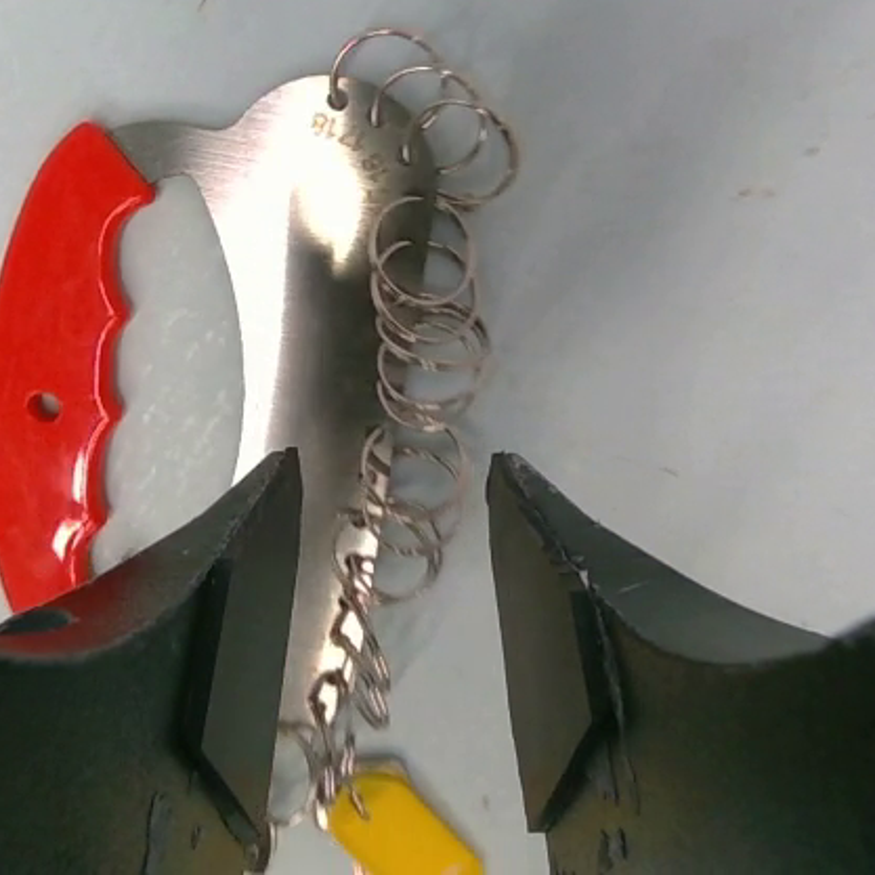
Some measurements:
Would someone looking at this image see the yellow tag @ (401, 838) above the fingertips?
no

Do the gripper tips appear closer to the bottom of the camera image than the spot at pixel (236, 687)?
no

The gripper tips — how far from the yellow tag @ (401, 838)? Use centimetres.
roughly 11 cm

